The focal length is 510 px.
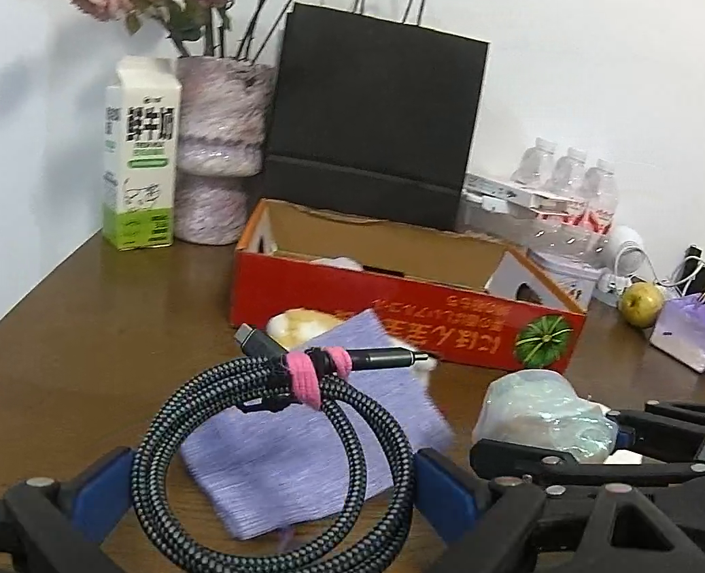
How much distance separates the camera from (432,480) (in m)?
0.128

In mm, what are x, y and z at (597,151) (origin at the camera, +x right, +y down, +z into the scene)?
(418, -230, 764)

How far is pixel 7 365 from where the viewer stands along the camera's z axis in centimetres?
30.3

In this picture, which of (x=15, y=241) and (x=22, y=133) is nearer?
(x=22, y=133)

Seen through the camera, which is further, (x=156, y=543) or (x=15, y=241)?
(x=15, y=241)

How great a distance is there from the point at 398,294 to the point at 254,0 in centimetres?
48.8

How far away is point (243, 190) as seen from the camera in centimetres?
63.1

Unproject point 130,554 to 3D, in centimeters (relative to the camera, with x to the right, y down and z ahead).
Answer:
(-10.0, 12.4, 19.5)

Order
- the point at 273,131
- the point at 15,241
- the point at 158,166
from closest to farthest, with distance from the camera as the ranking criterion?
the point at 158,166
the point at 273,131
the point at 15,241

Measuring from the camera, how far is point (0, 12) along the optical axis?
0.564 m

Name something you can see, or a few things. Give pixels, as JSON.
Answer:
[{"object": "coiled cable", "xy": [272, 477]}]

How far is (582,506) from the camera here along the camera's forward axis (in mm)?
90

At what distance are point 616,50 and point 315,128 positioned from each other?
0.548 meters

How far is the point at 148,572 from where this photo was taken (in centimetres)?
18.8

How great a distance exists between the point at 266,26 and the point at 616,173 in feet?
2.003

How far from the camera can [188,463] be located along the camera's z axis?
254 mm

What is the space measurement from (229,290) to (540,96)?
0.567m

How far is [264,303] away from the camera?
420mm
